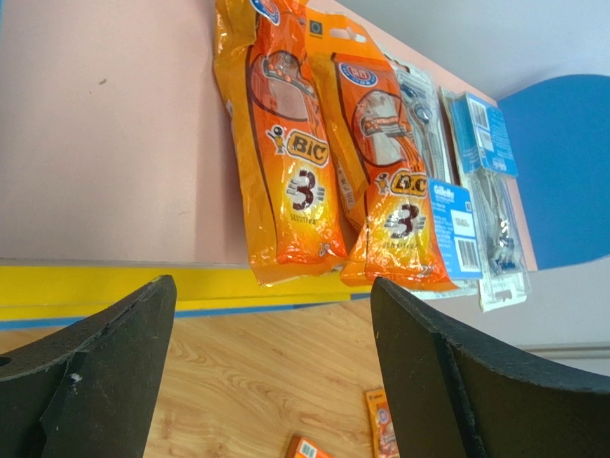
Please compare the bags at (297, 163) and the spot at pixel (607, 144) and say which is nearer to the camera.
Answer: The bags at (297, 163)
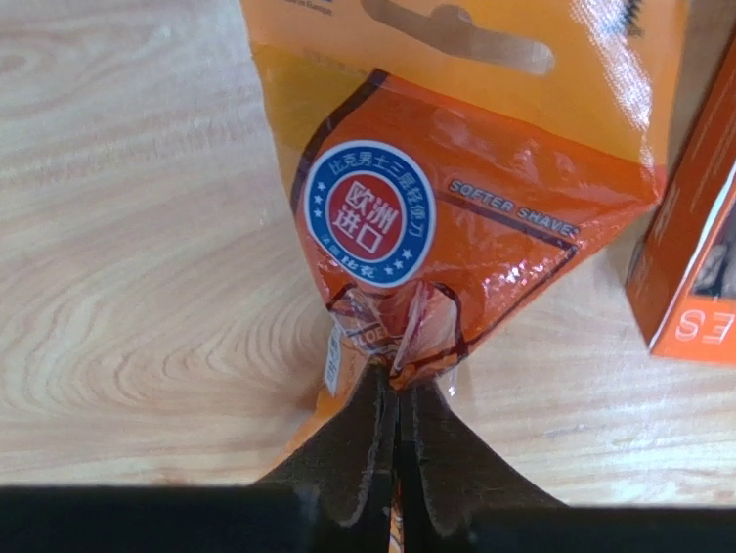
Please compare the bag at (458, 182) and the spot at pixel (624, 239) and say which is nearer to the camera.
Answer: The bag at (458, 182)
